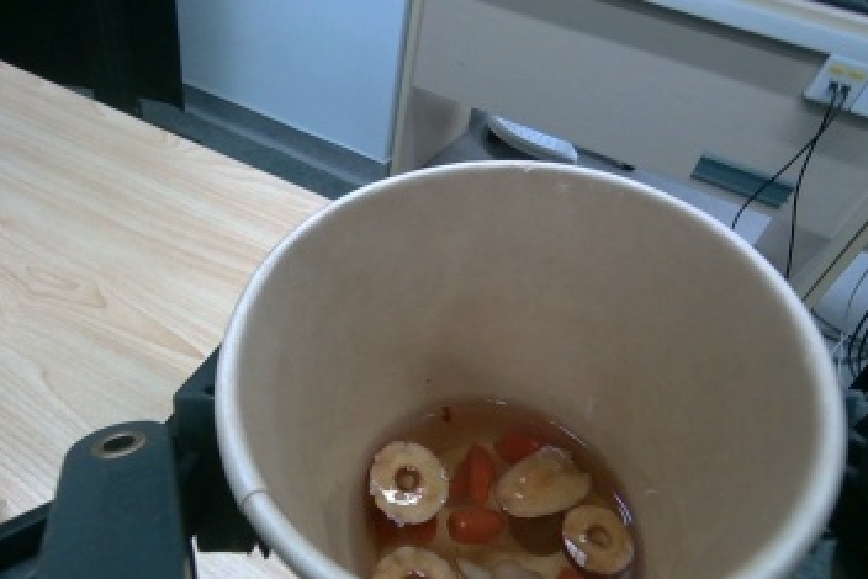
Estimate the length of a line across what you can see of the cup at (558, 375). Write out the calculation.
Real size ≈ 7.7 cm
Edge pixels: (218, 375), (832, 375)
Size in pixels = 832 − 218 = 614 px
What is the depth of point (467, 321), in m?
0.127
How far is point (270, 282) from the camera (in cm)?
8.0
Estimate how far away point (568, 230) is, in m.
0.106
